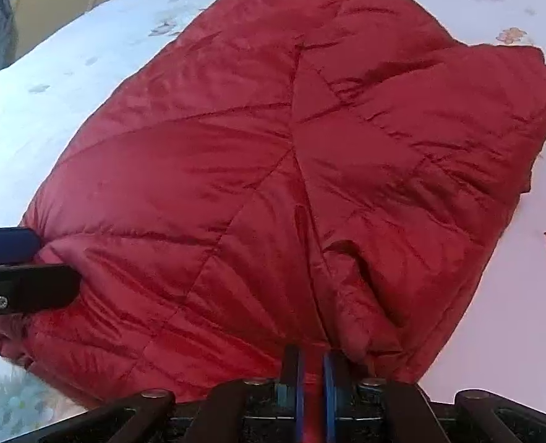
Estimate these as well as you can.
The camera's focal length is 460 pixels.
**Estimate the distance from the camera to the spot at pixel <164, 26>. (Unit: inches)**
Close to 20.9 inches.

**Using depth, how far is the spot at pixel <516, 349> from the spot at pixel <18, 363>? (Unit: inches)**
Just about 9.6 inches.

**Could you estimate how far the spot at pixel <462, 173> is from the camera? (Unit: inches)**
Looks like 6.0 inches.

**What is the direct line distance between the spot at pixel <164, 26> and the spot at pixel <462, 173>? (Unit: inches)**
Around 19.1 inches, point to point.

